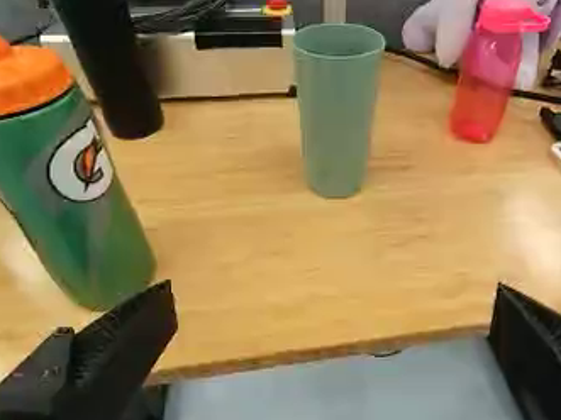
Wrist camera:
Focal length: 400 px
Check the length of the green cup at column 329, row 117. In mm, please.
182 millimeters
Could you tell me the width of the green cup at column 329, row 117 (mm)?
72 millimeters
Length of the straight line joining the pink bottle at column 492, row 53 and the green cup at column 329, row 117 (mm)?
234 millimeters
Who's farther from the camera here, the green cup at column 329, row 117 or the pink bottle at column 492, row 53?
The pink bottle
